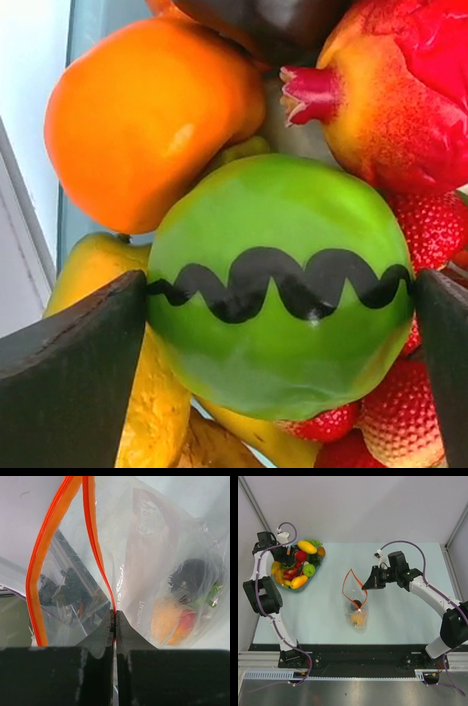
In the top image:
Q1. Determine the additional camera distance of the point at (30, 97) over the green fruit located at (277, 340). In centimeters, please. Answer in JSON.
A1. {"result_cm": 17.6}

Q2. depth of the point at (163, 106)
In centimeters, please. Answer in JSON.
A2. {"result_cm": 15.4}

Q3. The point at (30, 97) from the point at (33, 394), distance (centimeters)? Answer in JSON.
A3. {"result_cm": 24.7}

Q4. If you measured straight from the point at (428, 158) to the green fruit located at (277, 340) with a ruler, what would you get (centimeters)? Answer in JSON.
A4. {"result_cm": 6.6}

Q5. Pick the nearer of the point at (428, 158) and the point at (63, 96). Answer in JSON.
A5. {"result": "point at (428, 158)"}

Q6. Depth to the point at (379, 10), please. In centimeters, please. Answer in JSON.
A6. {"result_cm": 13.2}

